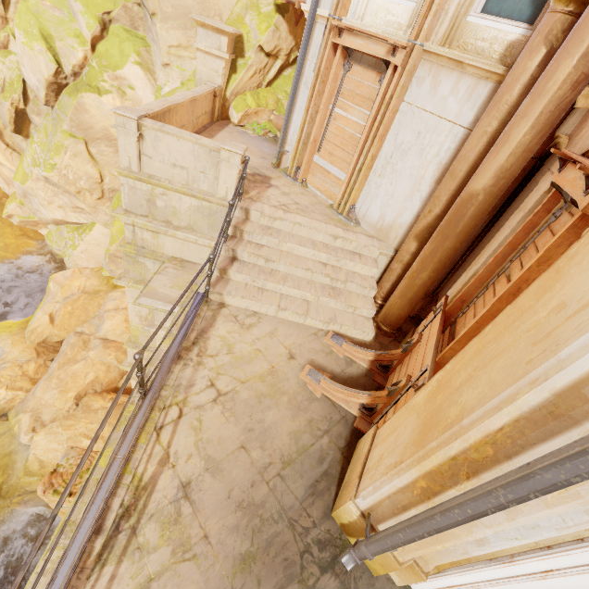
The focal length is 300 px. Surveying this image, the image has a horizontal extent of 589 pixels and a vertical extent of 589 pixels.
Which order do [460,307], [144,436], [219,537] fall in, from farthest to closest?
[460,307]
[144,436]
[219,537]

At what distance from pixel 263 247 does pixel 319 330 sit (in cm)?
213

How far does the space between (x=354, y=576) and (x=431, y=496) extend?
67.3 inches

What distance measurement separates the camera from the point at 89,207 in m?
13.1

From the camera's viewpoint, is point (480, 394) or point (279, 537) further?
point (279, 537)

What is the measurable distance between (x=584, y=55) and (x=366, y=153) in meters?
3.87

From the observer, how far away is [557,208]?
134 inches

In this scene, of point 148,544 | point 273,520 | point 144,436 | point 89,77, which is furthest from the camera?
point 89,77

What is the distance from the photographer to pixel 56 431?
372 inches

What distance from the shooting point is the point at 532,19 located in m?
4.83

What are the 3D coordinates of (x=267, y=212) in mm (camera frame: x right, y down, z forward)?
(-610, -1833, 6621)

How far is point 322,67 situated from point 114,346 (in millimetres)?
11635

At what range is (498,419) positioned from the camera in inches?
75.5

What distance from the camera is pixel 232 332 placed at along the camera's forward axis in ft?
17.4

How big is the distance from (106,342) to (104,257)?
15.6 ft

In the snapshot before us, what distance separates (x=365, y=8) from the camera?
642 cm

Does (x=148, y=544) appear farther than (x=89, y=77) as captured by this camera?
No

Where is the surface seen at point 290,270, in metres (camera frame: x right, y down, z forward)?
(-0.09, -0.50, 6.31)

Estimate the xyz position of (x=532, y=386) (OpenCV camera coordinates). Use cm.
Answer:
(140, 54, 173)

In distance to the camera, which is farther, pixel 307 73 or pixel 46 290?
pixel 46 290

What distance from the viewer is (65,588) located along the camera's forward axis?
8.53ft

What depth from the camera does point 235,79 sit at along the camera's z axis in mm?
10467

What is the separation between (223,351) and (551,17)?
659 centimetres
